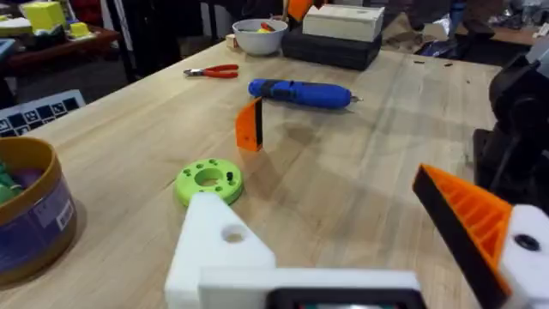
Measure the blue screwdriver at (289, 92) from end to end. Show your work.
Real size ≈ 22.8 cm
Opposite edges: (248, 88), (359, 99)
Size in the image = √((359 - 248)² + (99 - 88)²) = 112 px
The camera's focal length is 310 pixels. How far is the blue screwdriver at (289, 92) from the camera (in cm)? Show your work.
Distance from the camera = focal length · real size / size in the image = 310 · 22.8 / 112 = 63.1 cm
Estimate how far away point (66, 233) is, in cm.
33.7
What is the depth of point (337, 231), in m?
0.37
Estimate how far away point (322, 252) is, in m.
0.34
